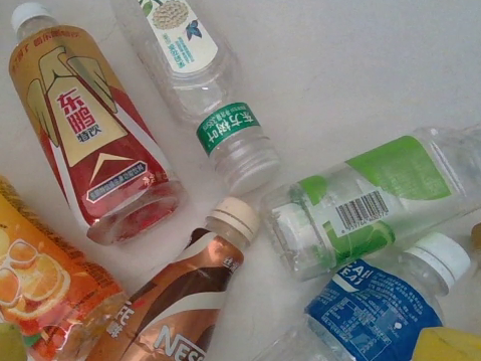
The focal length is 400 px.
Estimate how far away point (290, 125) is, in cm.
29.0
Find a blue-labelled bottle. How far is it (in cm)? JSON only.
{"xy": [376, 315], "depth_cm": 19.4}
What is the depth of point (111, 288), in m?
0.231
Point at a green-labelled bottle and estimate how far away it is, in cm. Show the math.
Position in the image: (386, 199)
Edges: (386, 142), (423, 232)
Span in the image = sqrt((423 - 386)**2 + (232 - 142)**2) = 97 px
Real span ~ 5.5 cm
Depth = focal length * real span / span in the image = 400 * 5.5 / 97 = 22.7 cm
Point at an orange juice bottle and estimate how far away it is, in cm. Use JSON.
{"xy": [5, 265], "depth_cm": 22.2}
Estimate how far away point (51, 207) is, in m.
0.291
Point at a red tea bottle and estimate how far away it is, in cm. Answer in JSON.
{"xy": [89, 155], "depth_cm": 22.8}
